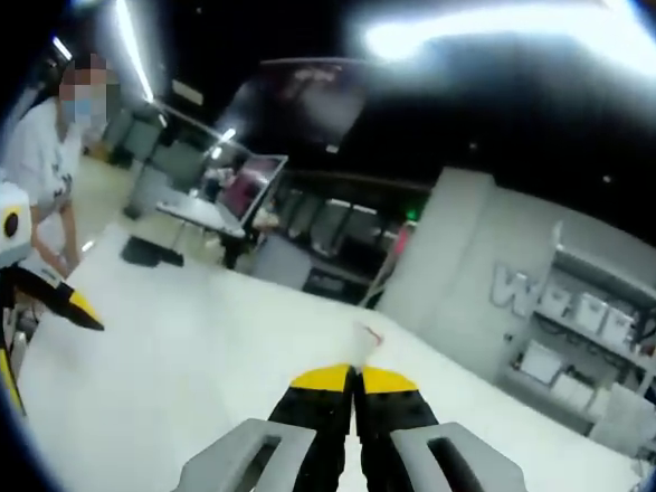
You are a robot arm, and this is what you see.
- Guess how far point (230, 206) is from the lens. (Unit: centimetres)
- 74.0 cm from the camera.
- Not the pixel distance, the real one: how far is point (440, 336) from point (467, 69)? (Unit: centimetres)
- Roughly 274.3 cm in a straight line.
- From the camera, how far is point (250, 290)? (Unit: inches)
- About 25.3 in from the camera.
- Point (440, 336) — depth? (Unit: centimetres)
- 228.0 cm.
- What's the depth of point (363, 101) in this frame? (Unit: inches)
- Close to 21.8 in.
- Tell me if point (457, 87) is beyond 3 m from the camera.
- Nope
